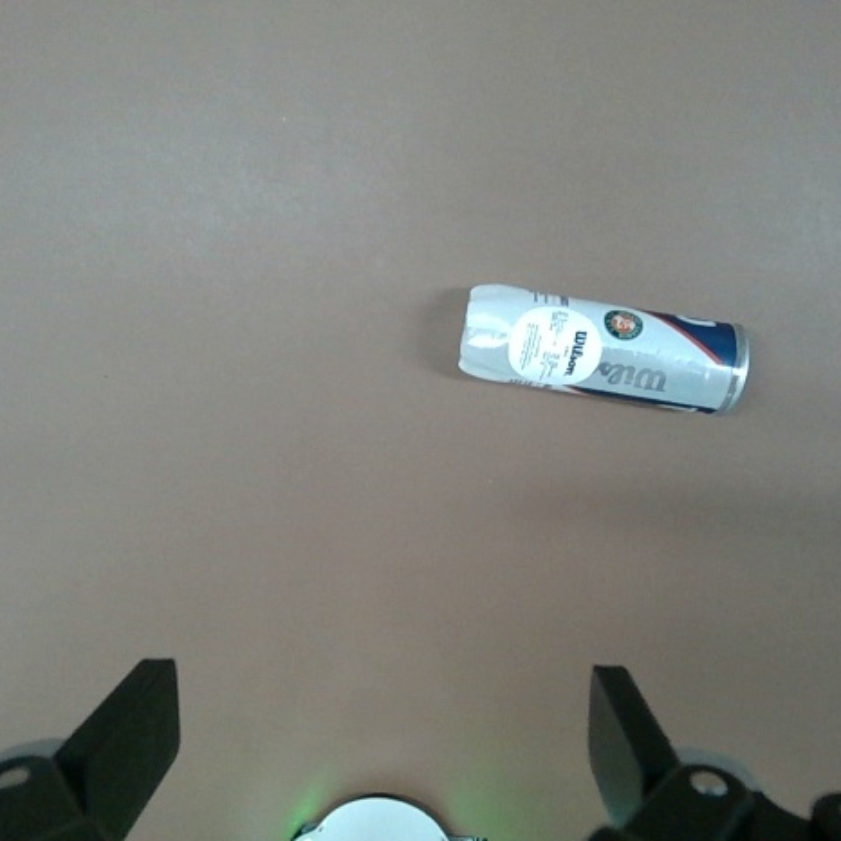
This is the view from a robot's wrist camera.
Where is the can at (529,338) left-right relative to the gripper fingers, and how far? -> Right: 85 mm
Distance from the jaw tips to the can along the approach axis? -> About 372 mm
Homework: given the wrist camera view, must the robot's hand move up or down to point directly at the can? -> Up
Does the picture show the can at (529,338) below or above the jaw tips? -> Above
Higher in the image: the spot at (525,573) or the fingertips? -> The spot at (525,573)
